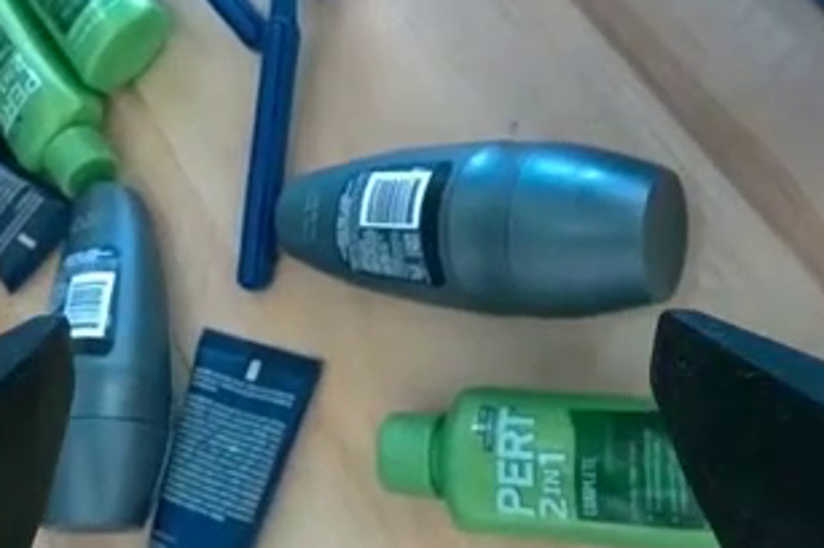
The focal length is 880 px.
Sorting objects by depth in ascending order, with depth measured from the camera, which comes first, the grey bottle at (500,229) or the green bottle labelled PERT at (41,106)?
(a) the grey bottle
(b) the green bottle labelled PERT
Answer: (a) the grey bottle
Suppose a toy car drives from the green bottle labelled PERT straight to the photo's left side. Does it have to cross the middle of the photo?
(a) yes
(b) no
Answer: (b) no
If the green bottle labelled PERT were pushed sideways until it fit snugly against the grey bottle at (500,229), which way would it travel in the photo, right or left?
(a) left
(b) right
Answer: (b) right
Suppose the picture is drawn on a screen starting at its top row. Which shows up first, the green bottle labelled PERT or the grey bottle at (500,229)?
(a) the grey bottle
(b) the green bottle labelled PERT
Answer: (b) the green bottle labelled PERT
